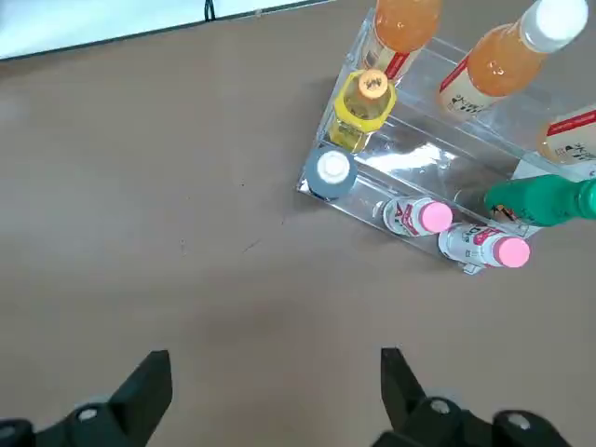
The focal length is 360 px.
which way from the gripper is the small yellow bottle near (365,101) in the image, left or right? right
I need the small yellow bottle near (365,101) at the green bottle near (547,200). Do I move it left or right in the picture? right
The small yellow bottle near (365,101) doesn't move. Which direction in the frame, up or down, does the green bottle near (547,200) have to travel to reach it? up
